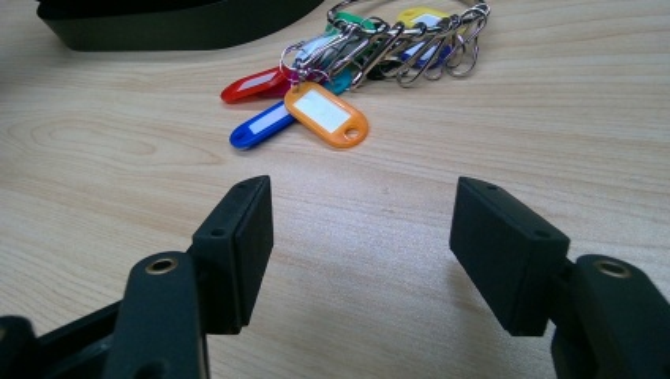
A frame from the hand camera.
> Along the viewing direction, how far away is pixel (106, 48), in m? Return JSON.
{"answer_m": 0.287}
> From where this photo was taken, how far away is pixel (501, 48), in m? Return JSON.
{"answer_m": 0.172}
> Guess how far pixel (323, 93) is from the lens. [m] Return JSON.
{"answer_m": 0.170}
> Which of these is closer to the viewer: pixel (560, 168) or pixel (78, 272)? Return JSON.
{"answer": "pixel (560, 168)"}
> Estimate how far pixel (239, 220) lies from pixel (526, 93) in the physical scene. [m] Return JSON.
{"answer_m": 0.139}
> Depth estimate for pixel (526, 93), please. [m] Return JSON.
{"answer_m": 0.150}
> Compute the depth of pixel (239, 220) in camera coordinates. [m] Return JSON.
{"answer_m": 0.075}
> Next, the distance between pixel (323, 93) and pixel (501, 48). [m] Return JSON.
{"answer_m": 0.093}
